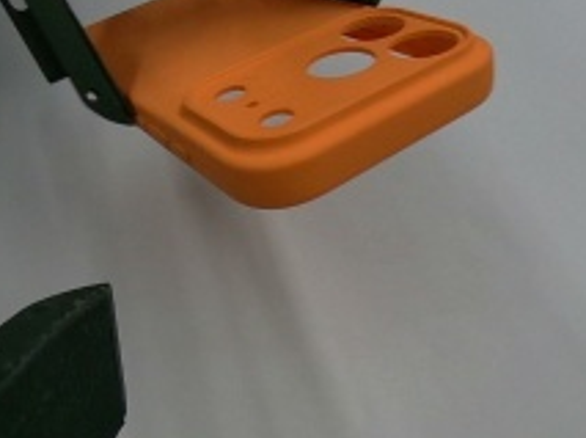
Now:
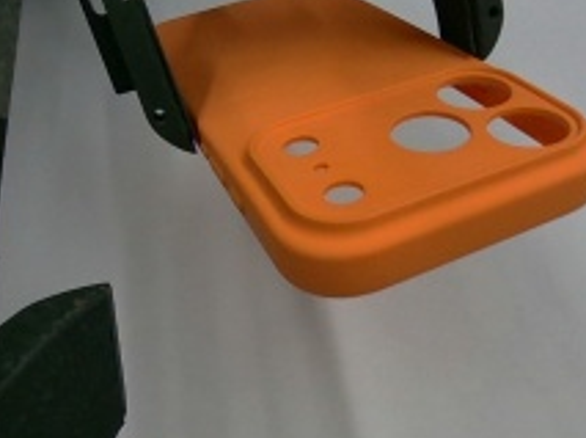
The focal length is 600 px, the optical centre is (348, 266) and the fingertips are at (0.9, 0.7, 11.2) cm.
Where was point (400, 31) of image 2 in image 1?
out of view
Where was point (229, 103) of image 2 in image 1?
[157, 77]
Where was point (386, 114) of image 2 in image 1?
[299, 57]
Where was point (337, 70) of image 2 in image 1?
[247, 35]
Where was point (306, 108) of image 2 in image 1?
[228, 65]
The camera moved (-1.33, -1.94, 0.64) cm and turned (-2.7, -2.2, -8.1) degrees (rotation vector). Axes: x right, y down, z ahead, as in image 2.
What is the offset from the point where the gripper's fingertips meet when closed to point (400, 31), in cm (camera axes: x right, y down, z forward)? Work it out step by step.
In image 1: out of view, so can't triangulate
Depth ≈ 17.5 cm
Right of the camera = (x - centre x) · depth / focal length = (400 - 348) · 17.5 / 600 = 1.5 cm
Down from the camera = (y - centre y) · depth / focal length = (31 - 266) · 17.5 / 600 = -6.9 cm
From the fingertips = (right, down, depth) - fingertips = (1.5, -6.9, 17.5) - (0.9, 0.7, 11.2) = (0.6, -7.6, 6.3) cm
Between the fingers? no
